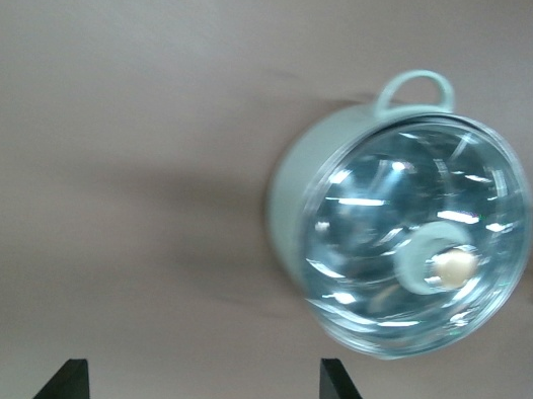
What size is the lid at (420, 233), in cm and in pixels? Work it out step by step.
True span ~ 23.8 cm
Edges: (306, 291), (525, 181)
Span in pixels = sqrt((525 - 306)**2 + (291 - 181)**2) = 245 px
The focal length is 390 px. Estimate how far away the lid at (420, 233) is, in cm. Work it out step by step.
Distance from the camera = focal length * true span / span in pixels = 390 * 23.8 / 245 = 37.9 cm
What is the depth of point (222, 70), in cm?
43.3
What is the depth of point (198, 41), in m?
0.420
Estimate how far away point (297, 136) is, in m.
0.467
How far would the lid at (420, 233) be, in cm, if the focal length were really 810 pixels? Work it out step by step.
Distance from the camera = focal length * true span / span in pixels = 810 * 23.8 / 245 = 78.7 cm
